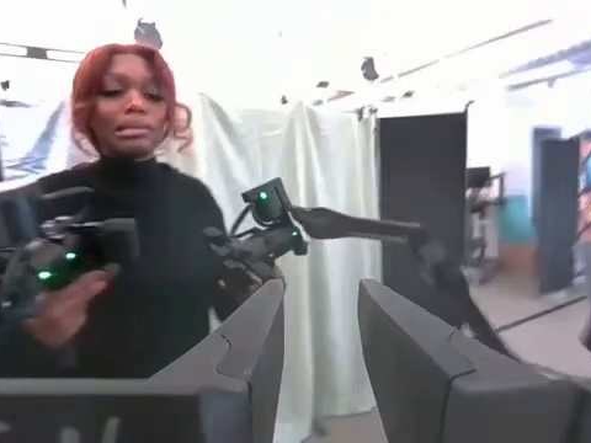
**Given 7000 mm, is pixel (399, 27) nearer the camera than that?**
Yes

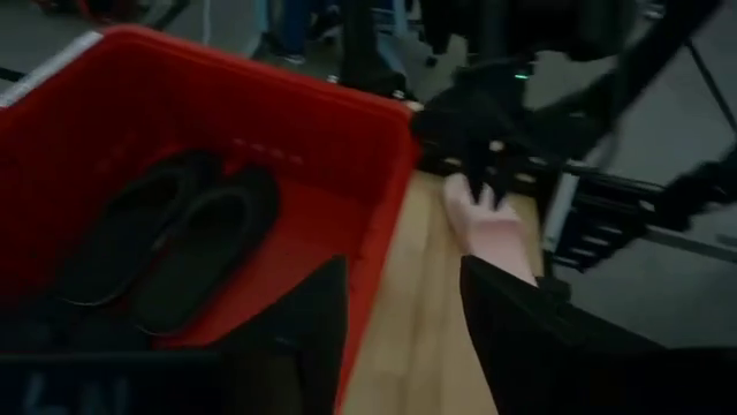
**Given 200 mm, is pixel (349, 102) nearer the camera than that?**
No

